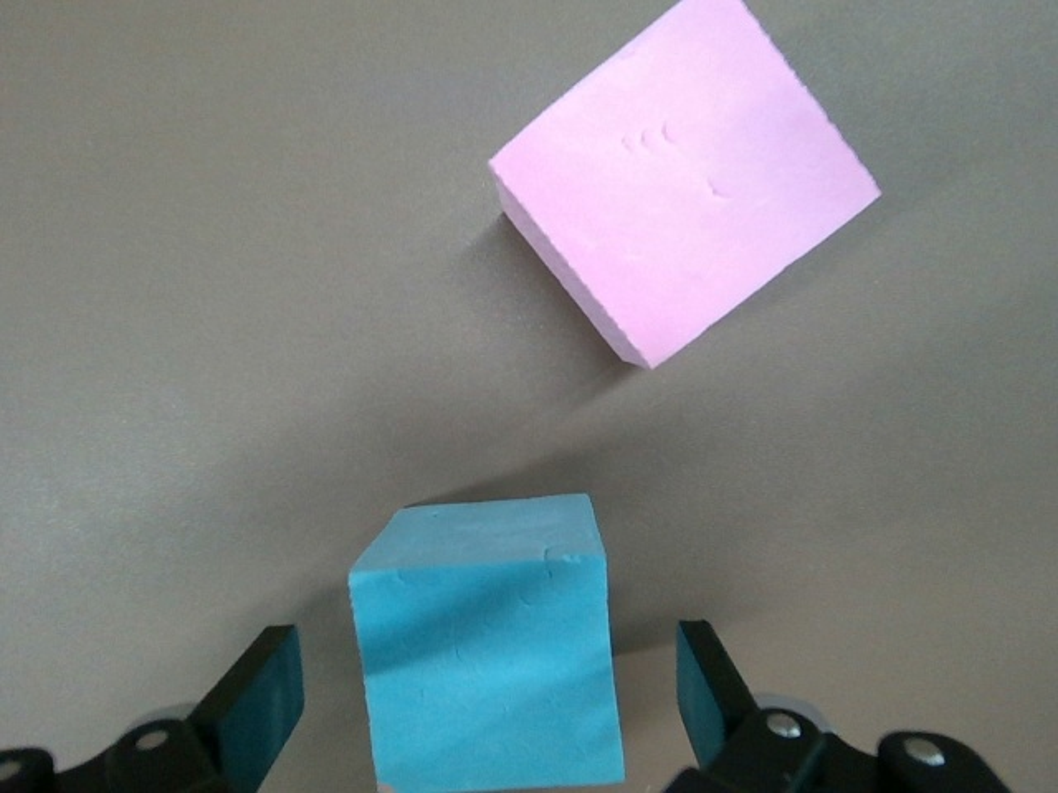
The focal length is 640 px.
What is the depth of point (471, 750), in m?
0.15
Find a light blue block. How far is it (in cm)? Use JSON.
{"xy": [488, 661], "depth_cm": 15.0}
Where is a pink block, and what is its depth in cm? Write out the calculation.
Location: (683, 195)
Edges: (595, 69), (760, 286)
Apparent span = √((760 − 595)² + (286 − 69)²) = 273 px
True span ≈ 5.8 cm
Distance = focal length × true span / apparent span = 640 × 5.8 / 273 = 13.6 cm
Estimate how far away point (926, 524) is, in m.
0.20
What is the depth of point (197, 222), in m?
0.20
